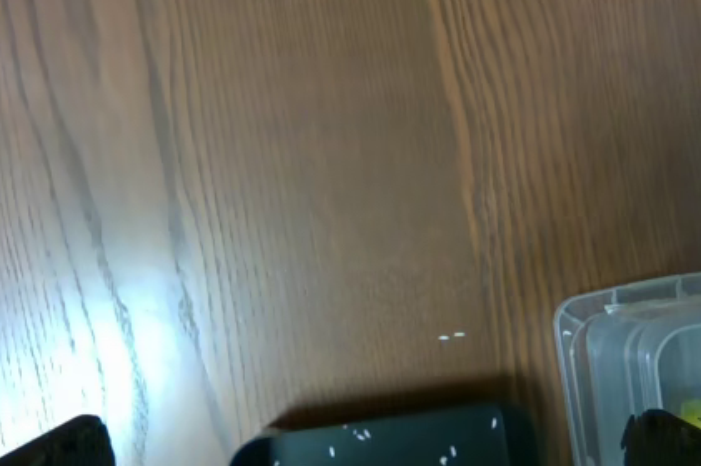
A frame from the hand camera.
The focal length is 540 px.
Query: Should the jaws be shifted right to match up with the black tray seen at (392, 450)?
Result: yes
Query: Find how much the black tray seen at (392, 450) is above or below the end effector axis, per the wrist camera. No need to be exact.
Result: down 21 cm
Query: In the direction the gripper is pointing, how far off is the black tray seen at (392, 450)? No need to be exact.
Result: roughly 20 cm
